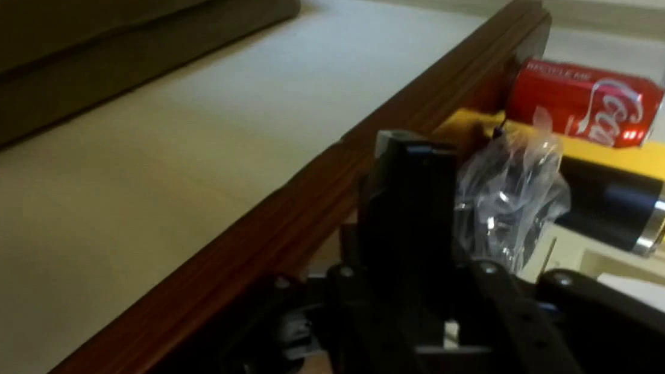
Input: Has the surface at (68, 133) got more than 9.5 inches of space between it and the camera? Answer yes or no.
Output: Yes
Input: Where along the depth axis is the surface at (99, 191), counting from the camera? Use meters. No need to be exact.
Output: 0.40 meters
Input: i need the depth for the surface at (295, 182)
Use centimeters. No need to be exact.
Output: 25 centimeters
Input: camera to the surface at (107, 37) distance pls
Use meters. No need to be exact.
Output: 0.48 meters
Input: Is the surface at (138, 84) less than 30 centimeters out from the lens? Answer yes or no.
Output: No
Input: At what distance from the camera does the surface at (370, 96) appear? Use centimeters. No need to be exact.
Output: 53 centimeters
